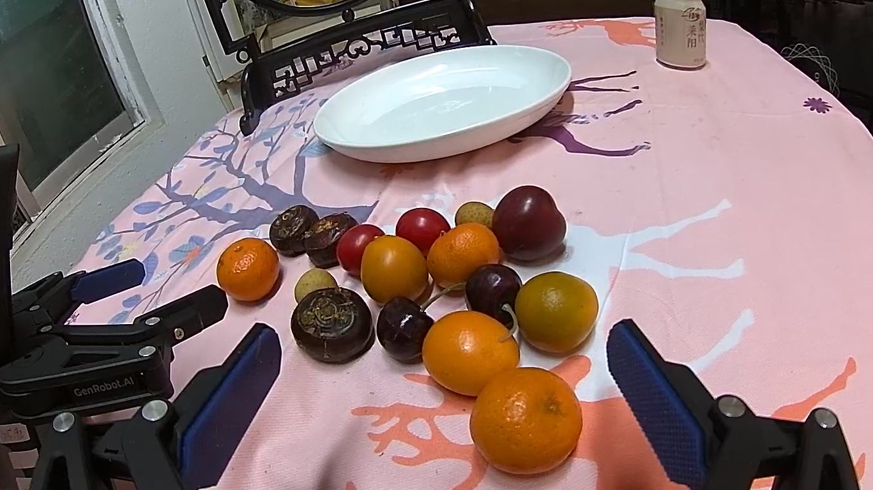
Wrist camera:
Operator: If objects in the photo were listed from top to bottom, which of the pale drink can seen at [680, 30] or the lone tangerine seen at [248, 269] would come later?
Robot: the lone tangerine
Operator: A robot must accept the correct claim about distance to the camera. Which does it accept: the plum seen at [529, 222] is nearer or the pale drink can seen at [680, 30] is nearer?
Robot: the plum is nearer
Operator: Moving the lone tangerine seen at [248, 269] away from the photo's centre by pulling: which side is the puller on, right or left?
Robot: left
Operator: If this photo were mirrored horizontally, would the pale drink can seen at [680, 30] appear to the right or left of the plum seen at [529, 222]?
Robot: left
Operator: If a card slides sideways across the lens and the lone tangerine seen at [248, 269] is still visible after the plum seen at [529, 222] is hidden, which side did the card come from, right or left?
Robot: right
Operator: Poking the pale drink can seen at [680, 30] so it moves toward the image's vertical centre line: left or right side?
Robot: right
